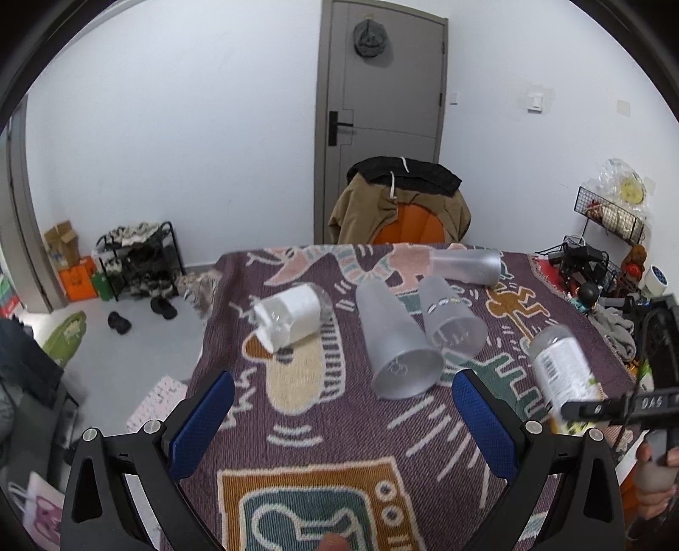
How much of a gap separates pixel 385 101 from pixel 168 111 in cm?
136.7

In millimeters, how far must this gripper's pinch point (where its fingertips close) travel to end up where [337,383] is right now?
189

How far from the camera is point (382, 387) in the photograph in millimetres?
269

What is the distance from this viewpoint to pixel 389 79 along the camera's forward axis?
47.49 inches

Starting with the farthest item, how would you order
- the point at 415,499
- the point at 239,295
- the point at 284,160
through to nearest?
the point at 284,160, the point at 239,295, the point at 415,499

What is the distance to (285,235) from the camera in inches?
68.70

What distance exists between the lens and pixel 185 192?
1389 mm

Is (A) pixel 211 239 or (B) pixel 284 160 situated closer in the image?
(B) pixel 284 160

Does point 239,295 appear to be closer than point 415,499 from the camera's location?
No

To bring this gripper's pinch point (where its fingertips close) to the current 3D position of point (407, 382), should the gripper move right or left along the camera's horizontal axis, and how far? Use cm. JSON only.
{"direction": "right", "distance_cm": 7.2}

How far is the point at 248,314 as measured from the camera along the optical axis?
0.393m

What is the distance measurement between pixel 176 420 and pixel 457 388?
0.113 m

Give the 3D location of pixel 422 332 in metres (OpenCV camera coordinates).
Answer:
(0.090, 0.042, 0.280)

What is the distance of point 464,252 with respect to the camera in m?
0.483

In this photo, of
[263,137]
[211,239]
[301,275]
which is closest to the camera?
[301,275]

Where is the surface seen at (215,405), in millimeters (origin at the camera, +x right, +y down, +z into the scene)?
(-49, 43, 87)

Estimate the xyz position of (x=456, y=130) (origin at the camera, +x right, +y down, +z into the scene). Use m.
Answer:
(0.731, -1.047, 1.308)

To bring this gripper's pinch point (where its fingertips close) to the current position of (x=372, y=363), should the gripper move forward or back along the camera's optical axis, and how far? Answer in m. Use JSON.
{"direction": "forward", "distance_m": 0.144}

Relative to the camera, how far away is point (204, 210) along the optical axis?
4.910ft

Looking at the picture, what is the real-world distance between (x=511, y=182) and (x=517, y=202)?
110 millimetres

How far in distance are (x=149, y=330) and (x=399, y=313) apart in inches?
62.84

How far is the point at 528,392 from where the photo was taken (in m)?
0.283

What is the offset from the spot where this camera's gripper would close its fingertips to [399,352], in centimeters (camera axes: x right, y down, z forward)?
(5.6, 2.2, 11.7)

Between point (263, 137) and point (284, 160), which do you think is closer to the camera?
point (263, 137)

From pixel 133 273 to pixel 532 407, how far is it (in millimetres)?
2104

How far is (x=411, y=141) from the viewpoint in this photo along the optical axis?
149.1 cm

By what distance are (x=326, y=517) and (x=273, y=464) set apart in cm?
7.6
